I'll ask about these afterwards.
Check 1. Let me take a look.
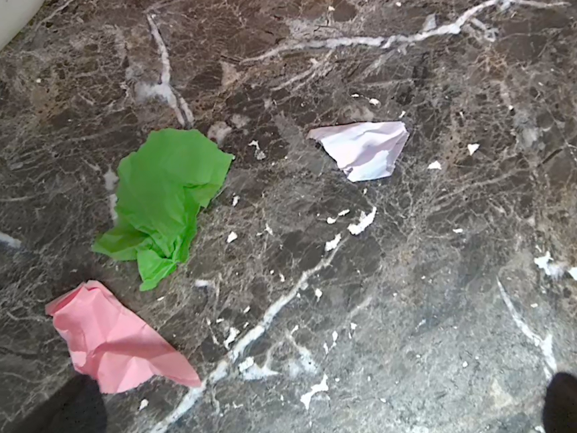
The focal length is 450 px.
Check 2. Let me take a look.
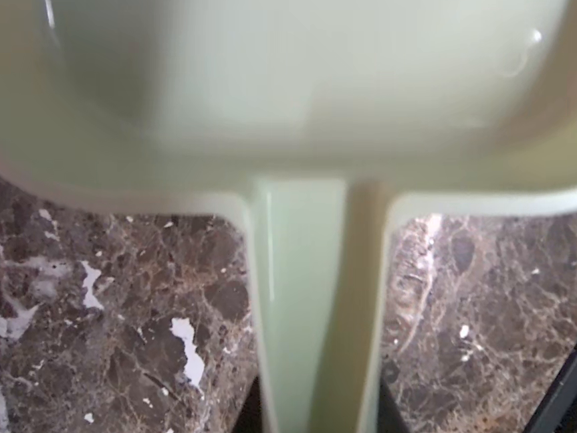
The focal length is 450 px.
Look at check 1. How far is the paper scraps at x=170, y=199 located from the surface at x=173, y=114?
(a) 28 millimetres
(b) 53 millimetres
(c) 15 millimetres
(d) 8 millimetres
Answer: (b)
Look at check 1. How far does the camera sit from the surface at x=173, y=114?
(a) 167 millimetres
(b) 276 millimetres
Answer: (b)
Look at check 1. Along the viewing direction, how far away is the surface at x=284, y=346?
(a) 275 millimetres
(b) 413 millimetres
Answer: (a)
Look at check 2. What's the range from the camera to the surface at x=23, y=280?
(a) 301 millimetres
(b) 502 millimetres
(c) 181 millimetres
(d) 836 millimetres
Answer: (c)
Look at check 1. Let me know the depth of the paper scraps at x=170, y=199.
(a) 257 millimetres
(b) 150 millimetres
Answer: (a)
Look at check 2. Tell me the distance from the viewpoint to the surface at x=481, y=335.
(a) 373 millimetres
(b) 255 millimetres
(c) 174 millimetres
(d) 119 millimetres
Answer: (c)
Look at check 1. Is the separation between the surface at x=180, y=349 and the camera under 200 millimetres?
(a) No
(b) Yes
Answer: (a)
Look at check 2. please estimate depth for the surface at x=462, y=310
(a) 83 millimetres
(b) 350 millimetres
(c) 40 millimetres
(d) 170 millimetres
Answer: (d)
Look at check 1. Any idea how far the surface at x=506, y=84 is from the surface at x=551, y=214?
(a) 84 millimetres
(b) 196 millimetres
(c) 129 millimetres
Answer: (a)
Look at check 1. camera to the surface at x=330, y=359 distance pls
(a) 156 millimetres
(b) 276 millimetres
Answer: (b)
